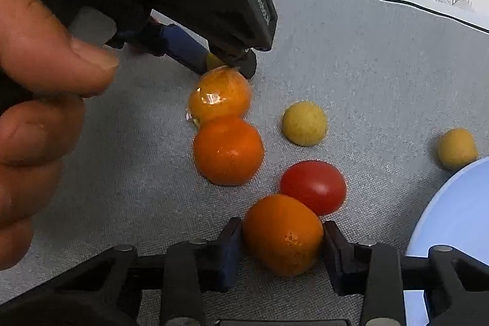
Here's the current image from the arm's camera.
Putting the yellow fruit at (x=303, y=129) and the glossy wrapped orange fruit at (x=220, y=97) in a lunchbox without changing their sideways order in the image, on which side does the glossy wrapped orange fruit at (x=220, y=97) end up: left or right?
left
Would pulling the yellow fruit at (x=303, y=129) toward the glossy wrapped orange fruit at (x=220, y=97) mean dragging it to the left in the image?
yes
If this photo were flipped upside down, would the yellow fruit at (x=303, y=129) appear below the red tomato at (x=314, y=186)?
yes
